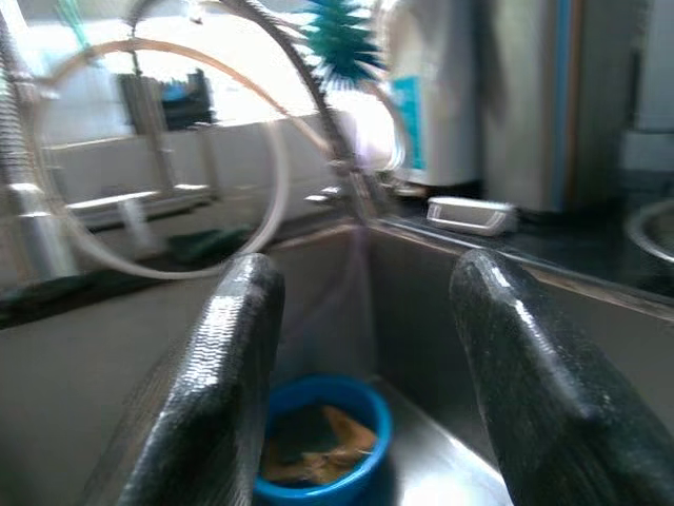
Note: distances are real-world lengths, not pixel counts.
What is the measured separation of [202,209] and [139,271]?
0.095 metres

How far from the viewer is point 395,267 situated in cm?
45.3

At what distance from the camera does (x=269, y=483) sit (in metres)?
0.389

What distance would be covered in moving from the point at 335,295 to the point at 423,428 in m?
0.173

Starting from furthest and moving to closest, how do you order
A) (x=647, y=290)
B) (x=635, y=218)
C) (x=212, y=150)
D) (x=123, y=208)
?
(x=212, y=150) → (x=123, y=208) → (x=635, y=218) → (x=647, y=290)

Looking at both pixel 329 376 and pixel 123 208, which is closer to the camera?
pixel 123 208

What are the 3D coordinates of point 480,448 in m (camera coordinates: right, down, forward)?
(0.132, 0.194, 0.409)

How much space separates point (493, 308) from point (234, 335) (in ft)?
0.151

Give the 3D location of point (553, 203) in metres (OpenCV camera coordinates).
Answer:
(0.186, -0.039, 0.378)

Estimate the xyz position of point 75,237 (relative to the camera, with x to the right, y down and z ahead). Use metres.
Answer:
(-0.226, -0.008, 0.357)

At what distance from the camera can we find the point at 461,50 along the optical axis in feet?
1.326

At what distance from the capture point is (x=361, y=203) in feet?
1.064

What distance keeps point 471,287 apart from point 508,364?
0.021 m

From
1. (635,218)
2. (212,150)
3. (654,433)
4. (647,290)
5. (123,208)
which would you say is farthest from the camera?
(212,150)

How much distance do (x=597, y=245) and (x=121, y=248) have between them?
0.401 metres

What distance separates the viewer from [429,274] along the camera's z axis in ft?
1.336

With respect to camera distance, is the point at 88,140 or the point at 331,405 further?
the point at 331,405

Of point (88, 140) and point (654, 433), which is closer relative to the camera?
point (654, 433)

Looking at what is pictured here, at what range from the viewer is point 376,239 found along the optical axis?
0.470m

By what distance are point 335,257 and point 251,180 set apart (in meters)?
0.126

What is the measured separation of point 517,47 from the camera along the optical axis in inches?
14.45

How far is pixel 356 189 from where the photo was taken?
0.322 metres

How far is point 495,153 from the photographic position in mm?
416
